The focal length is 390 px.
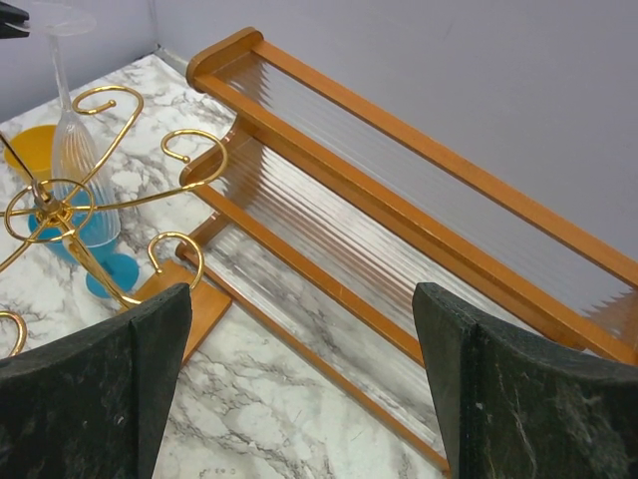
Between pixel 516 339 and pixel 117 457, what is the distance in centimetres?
9.7

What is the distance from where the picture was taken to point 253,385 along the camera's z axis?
21.04 inches

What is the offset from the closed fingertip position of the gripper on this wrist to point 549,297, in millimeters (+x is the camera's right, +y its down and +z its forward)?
(195, 28, 171)

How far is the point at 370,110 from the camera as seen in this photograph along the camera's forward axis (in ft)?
1.35

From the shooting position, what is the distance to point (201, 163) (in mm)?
502

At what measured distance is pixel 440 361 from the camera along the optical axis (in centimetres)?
11.9

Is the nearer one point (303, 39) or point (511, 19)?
point (511, 19)

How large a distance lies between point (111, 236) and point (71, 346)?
44.3 cm

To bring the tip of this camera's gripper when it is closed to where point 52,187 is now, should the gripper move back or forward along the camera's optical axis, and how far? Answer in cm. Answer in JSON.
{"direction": "forward", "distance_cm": 15.9}

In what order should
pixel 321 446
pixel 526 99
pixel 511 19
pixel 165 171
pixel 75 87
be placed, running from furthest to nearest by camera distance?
1. pixel 75 87
2. pixel 165 171
3. pixel 321 446
4. pixel 526 99
5. pixel 511 19

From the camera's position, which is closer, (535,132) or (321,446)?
(535,132)

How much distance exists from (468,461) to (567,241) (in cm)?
32.1

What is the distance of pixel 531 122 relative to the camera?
45.7 cm

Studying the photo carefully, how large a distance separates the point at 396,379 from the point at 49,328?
1.615 feet

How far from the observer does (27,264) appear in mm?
584

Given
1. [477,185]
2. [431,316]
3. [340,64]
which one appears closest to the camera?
[431,316]

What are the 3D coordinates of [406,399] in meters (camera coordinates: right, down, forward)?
(0.120, 0.221, 0.547)

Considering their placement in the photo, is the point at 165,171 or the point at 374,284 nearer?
the point at 374,284

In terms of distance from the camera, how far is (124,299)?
388mm

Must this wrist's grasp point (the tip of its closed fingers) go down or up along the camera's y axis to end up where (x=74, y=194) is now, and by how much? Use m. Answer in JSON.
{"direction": "up", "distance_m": 0.053}

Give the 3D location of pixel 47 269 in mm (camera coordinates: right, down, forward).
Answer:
(-412, 43, 584)

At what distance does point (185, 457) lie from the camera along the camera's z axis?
1.578 ft

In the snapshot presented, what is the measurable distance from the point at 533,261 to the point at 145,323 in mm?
386

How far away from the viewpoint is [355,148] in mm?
445

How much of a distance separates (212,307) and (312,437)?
0.22 metres

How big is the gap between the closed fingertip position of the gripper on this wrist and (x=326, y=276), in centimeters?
30.9

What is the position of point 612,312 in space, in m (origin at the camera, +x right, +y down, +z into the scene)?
(0.261, 0.064, 0.346)
